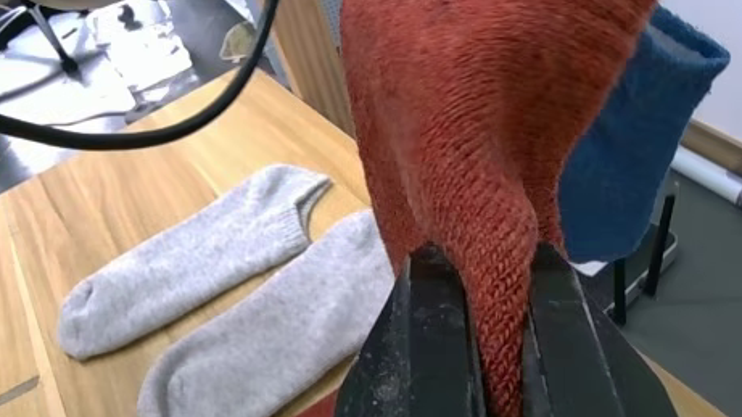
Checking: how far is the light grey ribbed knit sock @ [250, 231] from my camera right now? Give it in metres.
0.424
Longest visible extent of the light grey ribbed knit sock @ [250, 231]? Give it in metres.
0.199
